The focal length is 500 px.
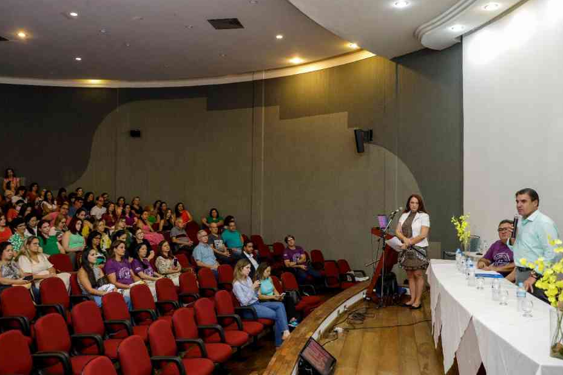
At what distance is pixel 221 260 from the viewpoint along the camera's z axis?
8.02 meters

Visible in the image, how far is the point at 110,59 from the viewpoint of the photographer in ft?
30.5

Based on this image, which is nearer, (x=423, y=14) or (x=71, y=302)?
(x=71, y=302)

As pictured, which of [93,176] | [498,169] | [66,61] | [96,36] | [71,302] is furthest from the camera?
[93,176]

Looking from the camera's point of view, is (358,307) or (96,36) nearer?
(358,307)

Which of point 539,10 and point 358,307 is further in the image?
point 358,307

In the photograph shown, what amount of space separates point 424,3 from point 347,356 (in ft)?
12.5

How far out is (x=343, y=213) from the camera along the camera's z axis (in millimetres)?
8971

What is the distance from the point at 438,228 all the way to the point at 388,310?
183cm

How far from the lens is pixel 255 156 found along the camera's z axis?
10.4m

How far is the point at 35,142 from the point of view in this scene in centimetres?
1108

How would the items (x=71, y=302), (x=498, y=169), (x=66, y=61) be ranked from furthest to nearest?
(x=66, y=61) > (x=498, y=169) > (x=71, y=302)

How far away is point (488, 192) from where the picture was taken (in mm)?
6176

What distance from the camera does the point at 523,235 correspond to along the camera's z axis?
12.9 feet

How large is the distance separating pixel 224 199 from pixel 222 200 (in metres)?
0.05

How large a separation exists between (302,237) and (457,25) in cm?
482

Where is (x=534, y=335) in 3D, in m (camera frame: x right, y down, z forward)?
(1.30, 0.76, 2.66)

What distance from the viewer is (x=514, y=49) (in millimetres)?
5603

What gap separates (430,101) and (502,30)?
1707 mm

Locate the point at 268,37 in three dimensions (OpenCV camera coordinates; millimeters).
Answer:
(-208, -2369, 7941)

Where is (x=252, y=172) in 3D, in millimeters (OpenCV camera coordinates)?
(-597, -308, 10395)

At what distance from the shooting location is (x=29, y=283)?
5070 millimetres

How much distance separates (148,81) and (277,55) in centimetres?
371
